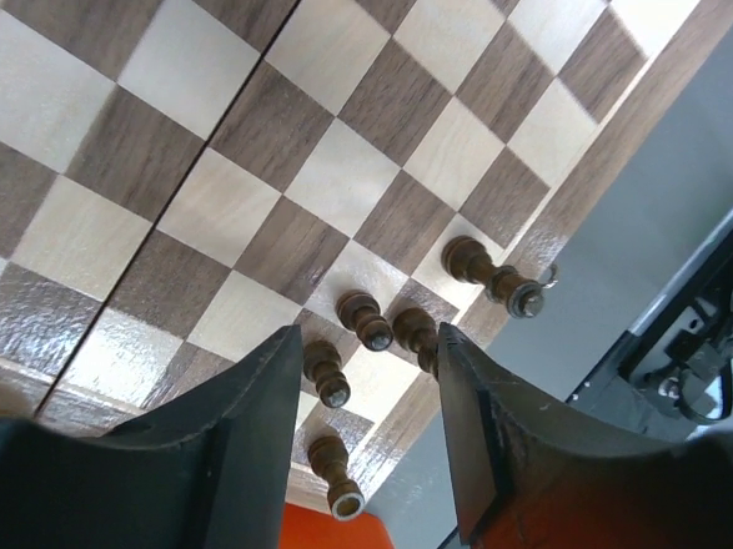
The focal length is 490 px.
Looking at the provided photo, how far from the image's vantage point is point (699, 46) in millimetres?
196

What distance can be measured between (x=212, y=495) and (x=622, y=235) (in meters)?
0.246

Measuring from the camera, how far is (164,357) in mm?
169

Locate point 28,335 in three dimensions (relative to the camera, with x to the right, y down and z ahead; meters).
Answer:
(-0.106, 0.019, 0.151)

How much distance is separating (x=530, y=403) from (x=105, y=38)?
0.139 meters

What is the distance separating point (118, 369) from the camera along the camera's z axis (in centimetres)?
16.5

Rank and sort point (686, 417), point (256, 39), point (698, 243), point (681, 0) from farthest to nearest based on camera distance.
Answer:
point (686, 417)
point (698, 243)
point (681, 0)
point (256, 39)

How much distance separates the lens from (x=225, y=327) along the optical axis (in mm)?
172

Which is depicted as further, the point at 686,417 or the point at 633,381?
the point at 686,417

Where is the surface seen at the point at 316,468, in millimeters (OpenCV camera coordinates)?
(-21, 80, 200)

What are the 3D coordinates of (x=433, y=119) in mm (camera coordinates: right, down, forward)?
(23, -54, 170)

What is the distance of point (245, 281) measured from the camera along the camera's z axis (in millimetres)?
168

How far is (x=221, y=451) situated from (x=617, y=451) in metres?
0.054

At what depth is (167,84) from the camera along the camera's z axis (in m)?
0.139

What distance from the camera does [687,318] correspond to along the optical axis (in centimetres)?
28.1

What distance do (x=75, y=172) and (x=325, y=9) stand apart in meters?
0.088

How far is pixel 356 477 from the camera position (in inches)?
8.68

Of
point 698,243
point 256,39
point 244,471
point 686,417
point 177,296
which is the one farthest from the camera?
point 686,417

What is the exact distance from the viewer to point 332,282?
18.0cm

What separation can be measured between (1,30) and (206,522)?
132mm

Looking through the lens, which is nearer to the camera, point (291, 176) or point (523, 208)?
point (291, 176)

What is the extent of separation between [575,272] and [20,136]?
0.237m

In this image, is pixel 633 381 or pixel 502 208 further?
pixel 633 381
